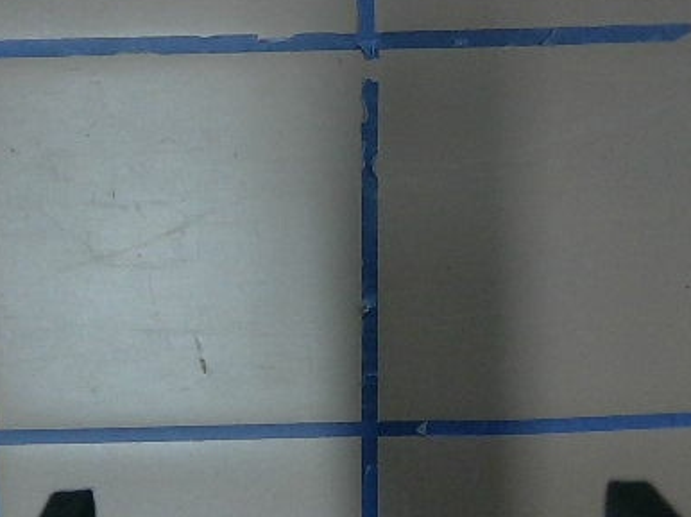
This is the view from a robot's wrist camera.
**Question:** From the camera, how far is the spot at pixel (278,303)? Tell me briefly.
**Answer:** Roughly 50.8 cm.

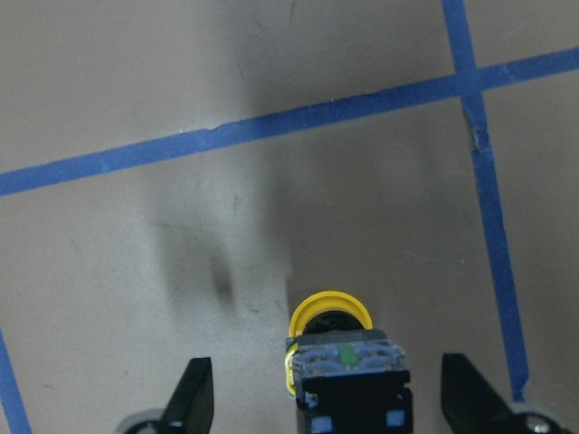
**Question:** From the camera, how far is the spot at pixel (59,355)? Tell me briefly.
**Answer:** Roughly 19.9 cm.

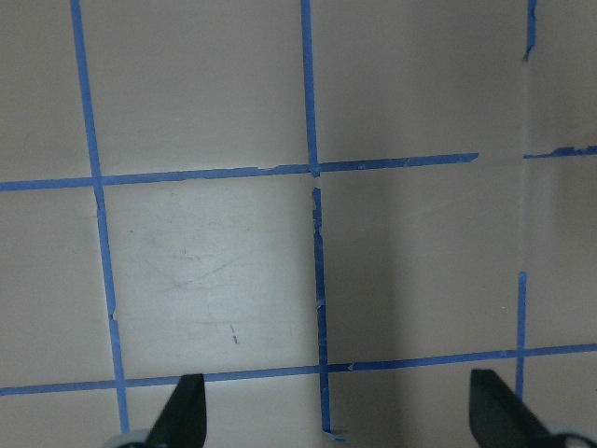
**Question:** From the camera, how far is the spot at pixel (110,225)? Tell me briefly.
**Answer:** Roughly 48.5 cm.

